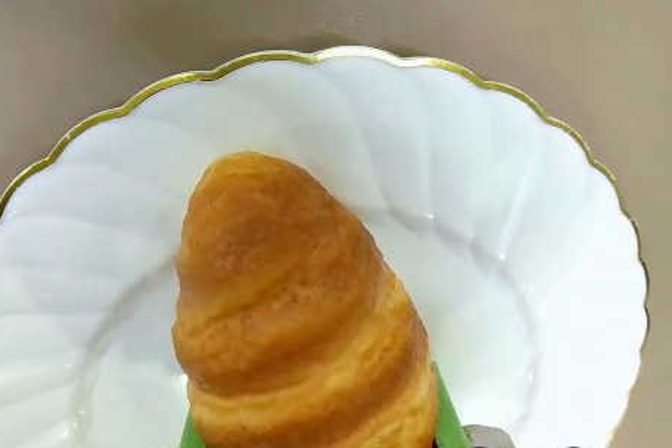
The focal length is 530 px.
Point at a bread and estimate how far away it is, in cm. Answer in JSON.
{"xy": [296, 364], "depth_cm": 10.5}
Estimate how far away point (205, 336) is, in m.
0.107
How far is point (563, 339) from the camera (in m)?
0.151
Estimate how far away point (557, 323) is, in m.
0.148
